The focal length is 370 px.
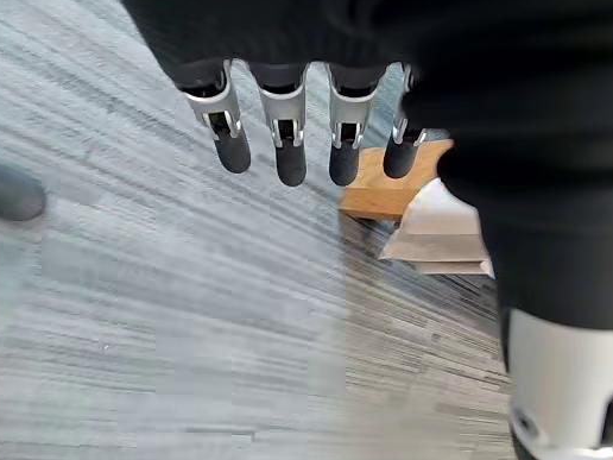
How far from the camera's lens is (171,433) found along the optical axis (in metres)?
0.59

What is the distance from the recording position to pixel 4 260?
468 mm

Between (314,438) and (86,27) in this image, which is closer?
(86,27)

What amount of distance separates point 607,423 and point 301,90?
128 millimetres

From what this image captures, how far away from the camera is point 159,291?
562 millimetres

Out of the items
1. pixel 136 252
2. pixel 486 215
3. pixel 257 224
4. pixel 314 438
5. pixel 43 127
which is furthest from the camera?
pixel 314 438

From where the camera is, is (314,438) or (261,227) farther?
(314,438)

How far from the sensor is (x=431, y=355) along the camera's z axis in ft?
2.90

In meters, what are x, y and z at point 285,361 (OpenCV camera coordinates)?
(-0.038, 0.246, 0.683)

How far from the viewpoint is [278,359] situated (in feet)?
2.21

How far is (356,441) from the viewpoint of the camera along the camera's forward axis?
794mm

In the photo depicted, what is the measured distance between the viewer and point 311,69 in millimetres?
651

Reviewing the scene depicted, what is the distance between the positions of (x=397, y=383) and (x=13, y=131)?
2.683 feet

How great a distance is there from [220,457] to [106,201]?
464 mm

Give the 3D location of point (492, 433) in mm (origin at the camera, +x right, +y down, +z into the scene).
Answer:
(544, 595, 1057)

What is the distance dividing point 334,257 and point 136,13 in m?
0.65

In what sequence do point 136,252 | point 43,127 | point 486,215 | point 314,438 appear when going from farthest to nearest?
point 314,438, point 136,252, point 43,127, point 486,215

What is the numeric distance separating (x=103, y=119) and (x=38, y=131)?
0.07 meters

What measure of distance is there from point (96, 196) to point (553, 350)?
0.56 m

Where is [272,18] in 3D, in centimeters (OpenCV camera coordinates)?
(-0.6, -3.9, 7.1)

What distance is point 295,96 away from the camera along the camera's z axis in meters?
0.14

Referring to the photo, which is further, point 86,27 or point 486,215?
point 86,27

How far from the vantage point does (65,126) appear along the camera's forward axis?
487 mm
